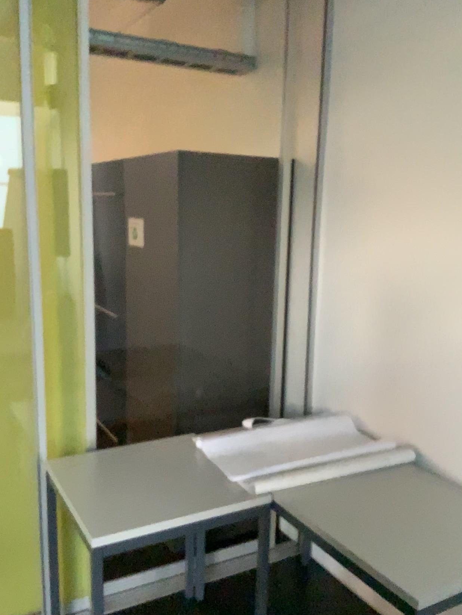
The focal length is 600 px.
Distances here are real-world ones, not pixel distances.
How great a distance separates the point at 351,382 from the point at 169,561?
124 cm

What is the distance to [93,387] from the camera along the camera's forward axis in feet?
8.84

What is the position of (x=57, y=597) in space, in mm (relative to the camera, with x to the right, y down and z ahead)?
(-693, 1158, 2397)

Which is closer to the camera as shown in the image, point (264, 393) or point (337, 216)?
point (337, 216)

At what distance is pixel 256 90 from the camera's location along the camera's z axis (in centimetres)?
311

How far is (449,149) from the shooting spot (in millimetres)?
2041

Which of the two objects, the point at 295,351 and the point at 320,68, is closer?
the point at 320,68

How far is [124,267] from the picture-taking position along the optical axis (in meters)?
3.23

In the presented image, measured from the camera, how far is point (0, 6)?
6.55 feet

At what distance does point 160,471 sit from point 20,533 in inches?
26.1

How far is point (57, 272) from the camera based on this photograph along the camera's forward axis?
221 cm

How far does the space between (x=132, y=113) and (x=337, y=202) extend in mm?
2674

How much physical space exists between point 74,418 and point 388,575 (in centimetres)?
132

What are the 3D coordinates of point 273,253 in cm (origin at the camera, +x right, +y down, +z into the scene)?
(20, -25, 282)

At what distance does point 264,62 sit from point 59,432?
2008 mm

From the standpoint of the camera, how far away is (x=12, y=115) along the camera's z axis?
6.72 feet

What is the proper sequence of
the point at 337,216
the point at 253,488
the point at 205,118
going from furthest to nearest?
the point at 205,118
the point at 337,216
the point at 253,488

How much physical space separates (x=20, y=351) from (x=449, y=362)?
1.53 metres

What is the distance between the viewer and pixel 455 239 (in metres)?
2.04

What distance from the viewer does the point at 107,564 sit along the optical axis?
279 cm

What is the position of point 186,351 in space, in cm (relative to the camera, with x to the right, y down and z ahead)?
(-20, 20, 274)

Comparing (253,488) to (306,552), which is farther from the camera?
(306,552)

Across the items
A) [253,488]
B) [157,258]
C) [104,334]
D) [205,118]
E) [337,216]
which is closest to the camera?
[253,488]
